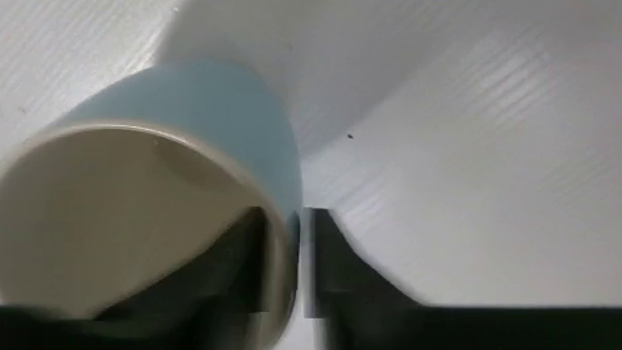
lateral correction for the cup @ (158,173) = left
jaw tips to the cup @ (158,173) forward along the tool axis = 5 cm
